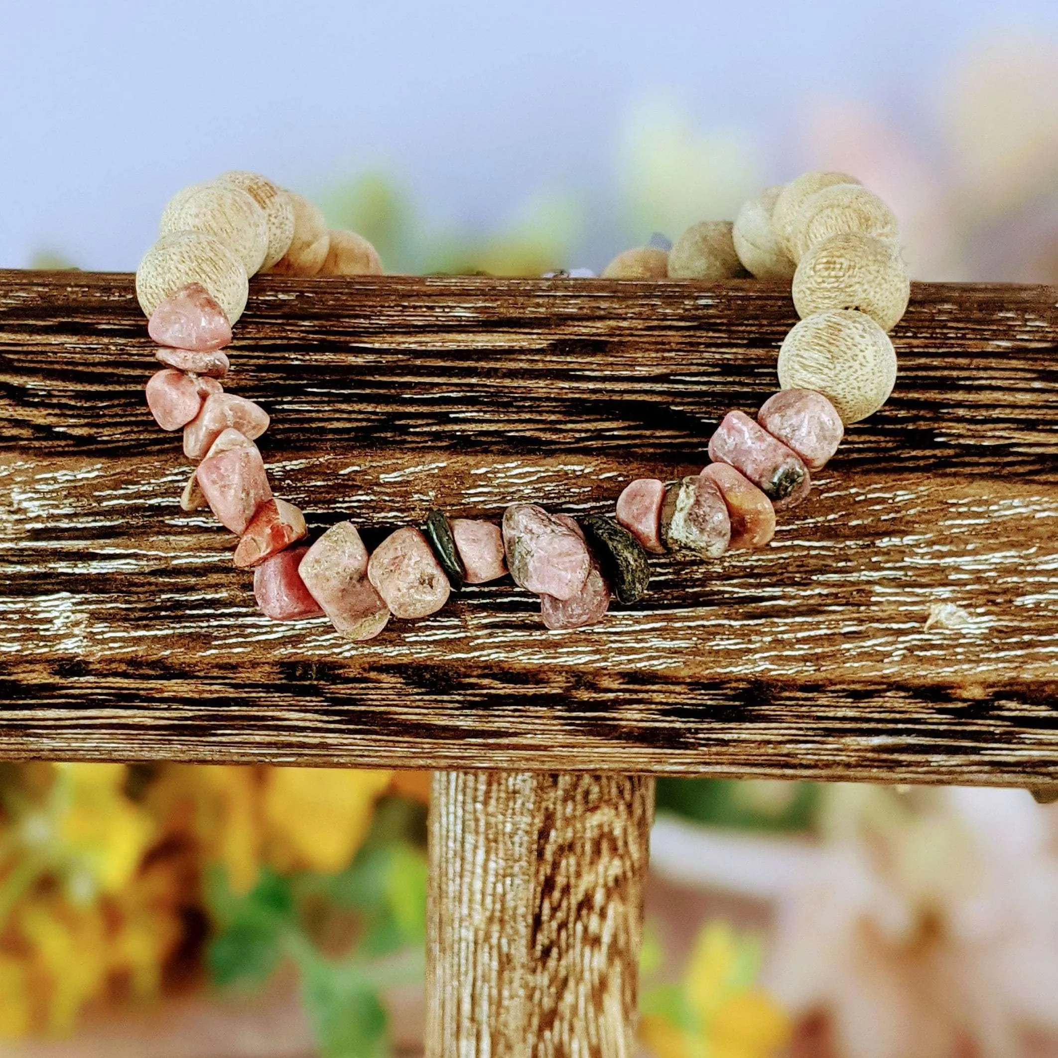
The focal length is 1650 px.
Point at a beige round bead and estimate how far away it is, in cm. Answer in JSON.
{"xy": [840, 362], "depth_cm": 12.0}
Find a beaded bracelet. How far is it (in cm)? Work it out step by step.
Location: (528, 536)
Edges: (163, 425), (893, 378)
Size in the image = sqrt((893 - 163)^2 + (425 - 378)^2) = 732 px
Actual size ≈ 5.3 cm
Depth = focal length * actual size / size in the image = 1650 * 5.3 / 732 = 11.9 cm
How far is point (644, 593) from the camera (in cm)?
12.2
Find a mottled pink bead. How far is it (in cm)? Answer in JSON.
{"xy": [344, 583], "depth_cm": 11.9}
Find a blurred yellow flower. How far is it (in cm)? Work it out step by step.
Location: (320, 814)
Edges: (271, 840), (391, 775)
Size in the image = sqrt((391 - 271)^2 + (840 - 775)^2) = 136 px
Actual size ≈ 1.9 cm
Depth = focal length * actual size / size in the image = 1650 * 1.9 / 136 = 23.1 cm
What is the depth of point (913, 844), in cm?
23.2
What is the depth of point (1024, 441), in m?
0.122
